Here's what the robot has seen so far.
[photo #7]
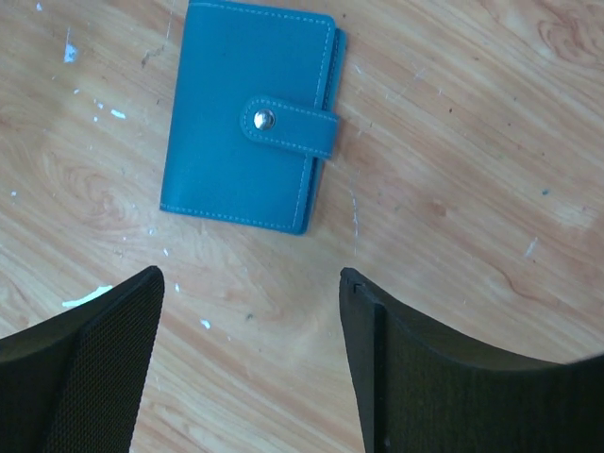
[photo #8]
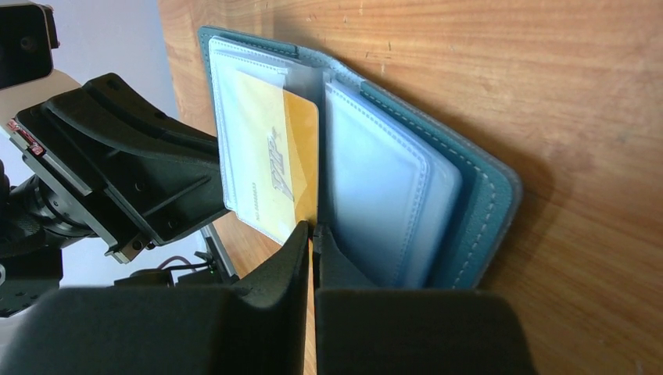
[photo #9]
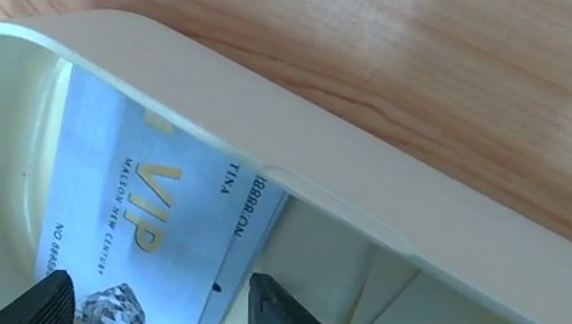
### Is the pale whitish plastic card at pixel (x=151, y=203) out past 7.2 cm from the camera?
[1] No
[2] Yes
2

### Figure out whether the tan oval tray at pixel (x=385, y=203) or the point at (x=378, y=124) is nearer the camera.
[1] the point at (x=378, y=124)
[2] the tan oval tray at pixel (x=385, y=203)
2

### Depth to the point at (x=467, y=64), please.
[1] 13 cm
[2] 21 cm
1

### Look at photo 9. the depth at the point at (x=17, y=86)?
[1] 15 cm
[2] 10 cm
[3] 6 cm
1

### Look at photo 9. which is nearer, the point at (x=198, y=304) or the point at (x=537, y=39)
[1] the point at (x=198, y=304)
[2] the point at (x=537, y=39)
2

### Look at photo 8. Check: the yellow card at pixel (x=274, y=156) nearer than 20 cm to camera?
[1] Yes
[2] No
1

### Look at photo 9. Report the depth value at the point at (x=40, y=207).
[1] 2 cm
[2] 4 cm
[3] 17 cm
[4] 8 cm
3

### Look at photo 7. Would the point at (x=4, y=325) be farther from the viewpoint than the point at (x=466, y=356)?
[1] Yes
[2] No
1

